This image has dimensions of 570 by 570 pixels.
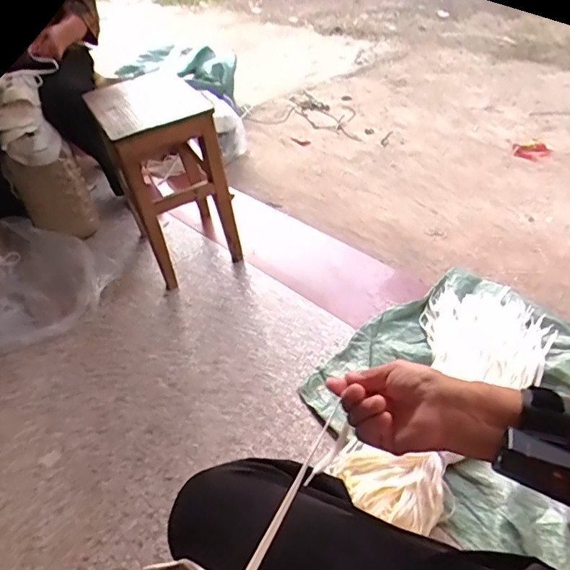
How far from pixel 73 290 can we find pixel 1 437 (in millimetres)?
456

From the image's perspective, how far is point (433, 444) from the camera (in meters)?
0.421

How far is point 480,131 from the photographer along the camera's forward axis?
2.411 metres

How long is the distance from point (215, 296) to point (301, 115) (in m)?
1.390

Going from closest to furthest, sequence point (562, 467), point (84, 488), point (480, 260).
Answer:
1. point (562, 467)
2. point (84, 488)
3. point (480, 260)

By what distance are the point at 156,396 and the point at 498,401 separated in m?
0.820

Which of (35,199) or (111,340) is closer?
(111,340)

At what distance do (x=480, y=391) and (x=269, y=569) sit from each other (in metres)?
0.216

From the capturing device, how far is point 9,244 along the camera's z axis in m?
1.499

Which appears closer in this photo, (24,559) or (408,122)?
(24,559)

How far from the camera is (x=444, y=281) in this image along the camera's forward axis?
1252 mm

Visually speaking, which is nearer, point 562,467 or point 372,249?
point 562,467

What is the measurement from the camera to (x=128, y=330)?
1.262 meters

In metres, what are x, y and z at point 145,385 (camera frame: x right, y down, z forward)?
(-0.302, 0.218, 1.111)

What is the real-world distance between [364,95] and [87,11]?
139.8 cm

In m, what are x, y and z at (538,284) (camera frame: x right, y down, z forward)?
(0.669, -0.001, 1.355)

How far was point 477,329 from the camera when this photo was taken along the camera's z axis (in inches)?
44.73

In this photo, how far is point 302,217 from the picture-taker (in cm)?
162.1

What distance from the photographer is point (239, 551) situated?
1.352 feet

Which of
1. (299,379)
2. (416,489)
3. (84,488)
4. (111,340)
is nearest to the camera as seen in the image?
(416,489)

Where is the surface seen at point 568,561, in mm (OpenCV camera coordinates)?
(413, 404, 750)

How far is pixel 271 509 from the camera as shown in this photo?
0.442 metres

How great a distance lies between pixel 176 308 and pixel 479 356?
72.8cm
